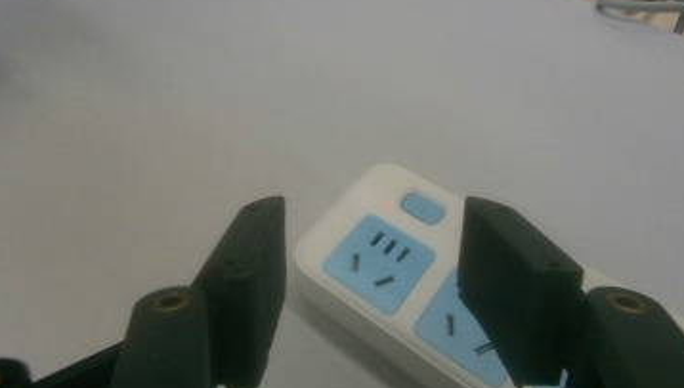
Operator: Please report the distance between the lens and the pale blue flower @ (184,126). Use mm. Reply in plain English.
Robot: This image doesn't seem to have a pale blue flower in it.
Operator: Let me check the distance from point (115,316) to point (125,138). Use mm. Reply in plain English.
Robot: About 115 millimeters, straight-line.
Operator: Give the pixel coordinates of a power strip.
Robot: (411,258)
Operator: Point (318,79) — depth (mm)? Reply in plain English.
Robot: 281 millimeters or so.
